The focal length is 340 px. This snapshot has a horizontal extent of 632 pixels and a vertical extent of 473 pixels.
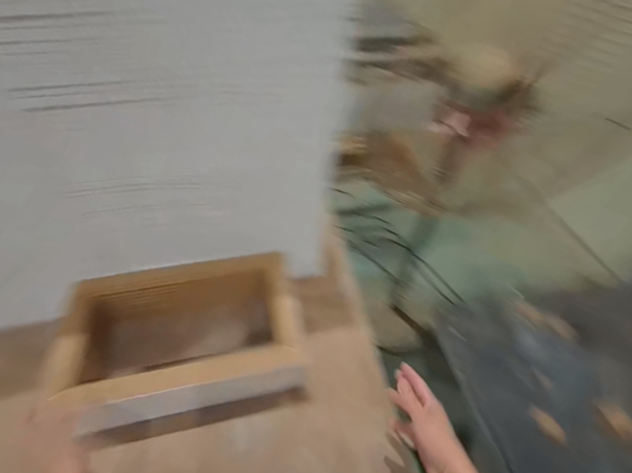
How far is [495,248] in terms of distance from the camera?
1234 mm

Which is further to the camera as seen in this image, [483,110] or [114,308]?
[483,110]

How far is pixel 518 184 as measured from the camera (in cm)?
116.7

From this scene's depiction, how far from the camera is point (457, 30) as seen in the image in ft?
1.977

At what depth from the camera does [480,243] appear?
1.286 meters

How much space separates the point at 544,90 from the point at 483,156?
267 mm

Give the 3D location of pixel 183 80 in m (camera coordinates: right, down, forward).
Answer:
(-0.177, -0.210, 0.455)

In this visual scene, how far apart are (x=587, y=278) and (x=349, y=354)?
773 mm

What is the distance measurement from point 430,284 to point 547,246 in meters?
0.475

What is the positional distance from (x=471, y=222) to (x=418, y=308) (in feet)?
1.405

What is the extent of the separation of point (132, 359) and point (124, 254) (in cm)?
21.7

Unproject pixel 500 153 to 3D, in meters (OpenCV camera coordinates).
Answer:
(0.655, -0.293, 1.202)

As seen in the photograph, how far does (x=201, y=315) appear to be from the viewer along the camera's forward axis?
2.413 feet

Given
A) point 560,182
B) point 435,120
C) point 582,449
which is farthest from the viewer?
point 435,120

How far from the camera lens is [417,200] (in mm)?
1477

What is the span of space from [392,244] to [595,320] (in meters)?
0.814

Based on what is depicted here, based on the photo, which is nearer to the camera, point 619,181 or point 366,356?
point 366,356

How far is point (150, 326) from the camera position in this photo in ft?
2.337

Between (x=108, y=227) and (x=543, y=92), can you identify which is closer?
(x=108, y=227)

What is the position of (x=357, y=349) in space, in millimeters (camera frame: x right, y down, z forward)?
(82, 223, 673)

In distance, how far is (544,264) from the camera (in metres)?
1.072

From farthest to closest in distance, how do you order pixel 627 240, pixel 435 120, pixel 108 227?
pixel 435 120 → pixel 627 240 → pixel 108 227

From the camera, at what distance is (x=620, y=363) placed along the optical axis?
0.814 meters
